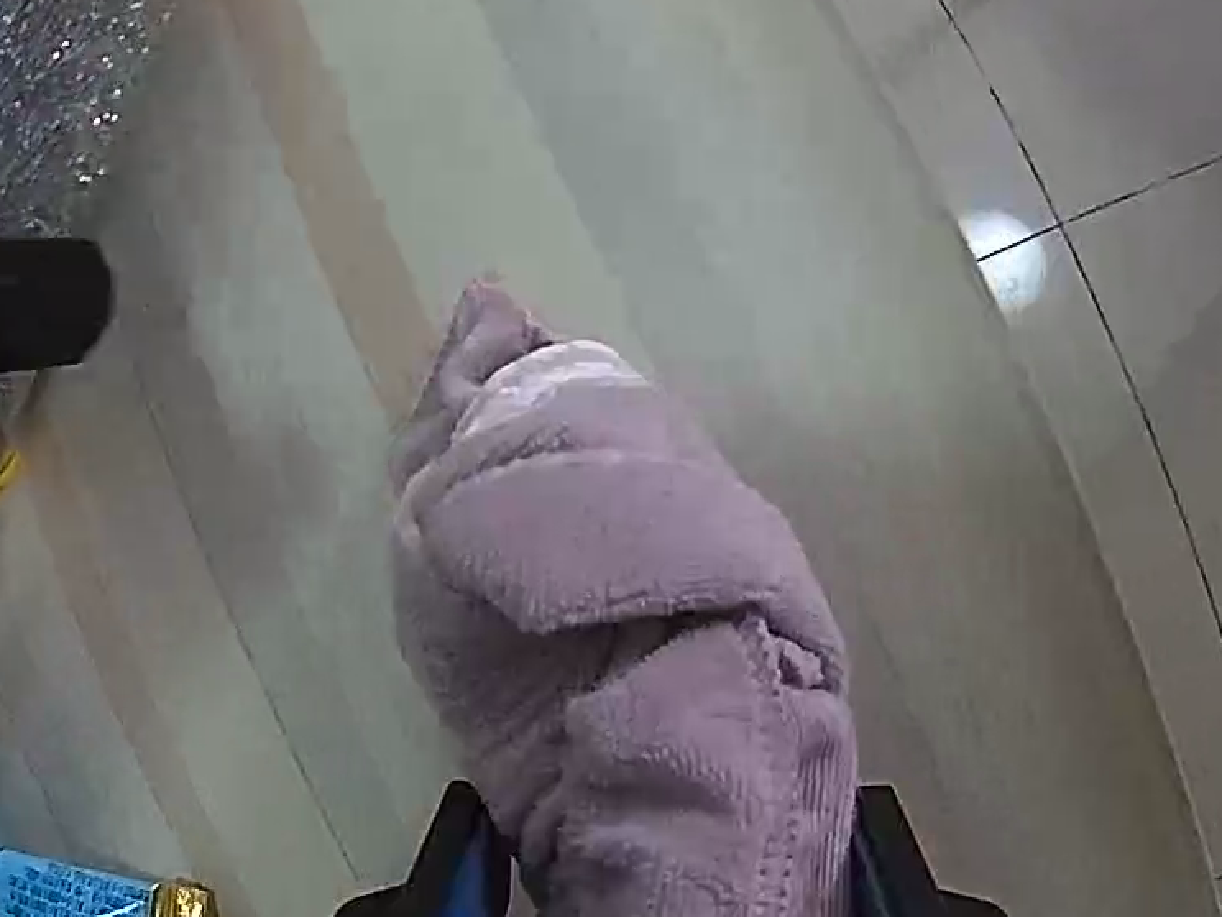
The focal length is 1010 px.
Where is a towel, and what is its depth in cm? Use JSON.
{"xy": [644, 687], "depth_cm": 10.4}
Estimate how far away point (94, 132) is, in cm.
13.3
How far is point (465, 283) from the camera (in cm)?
13.6
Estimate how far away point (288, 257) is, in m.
0.144
